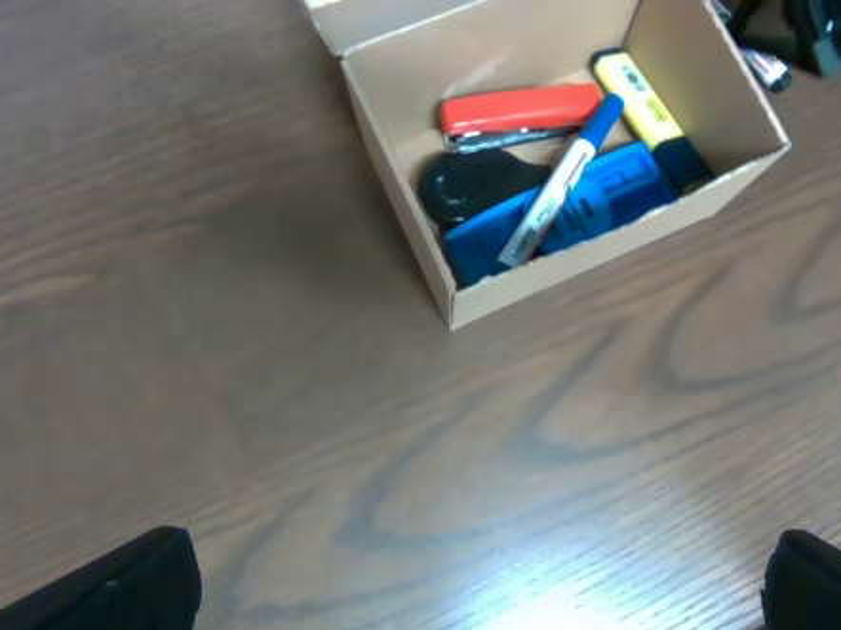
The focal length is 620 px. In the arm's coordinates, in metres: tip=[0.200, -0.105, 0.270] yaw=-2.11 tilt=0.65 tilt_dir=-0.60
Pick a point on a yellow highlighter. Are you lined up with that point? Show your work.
Yellow highlighter: at (647, 105)
Spot straight below the gripper: (448, 491)
Error right in the image ≈ 0.120 m
Error up in the image ≈ 0.240 m
Image right, in the arm's axes = (cos(yaw), sin(yaw)) = (cos(-2.11), sin(-2.11)) = (-0.513, -0.858)
Image up, in the arm's axes = (-sin(yaw), cos(yaw)) = (0.858, -0.513)
Move = error right × image right + error up × image up = 0.120 × (-0.513, -0.858) + 0.240 × (0.858, -0.513) = (0.144, -0.226) m
Target = tip + move = (0.200, -0.105) + (0.144, -0.226) = (0.344, -0.331) m
Length of the move = √(0.144² + (-0.226)²) = 0.268 m
Lined up (within 0.02 m)? 0.268 ≥ 0.02, so no
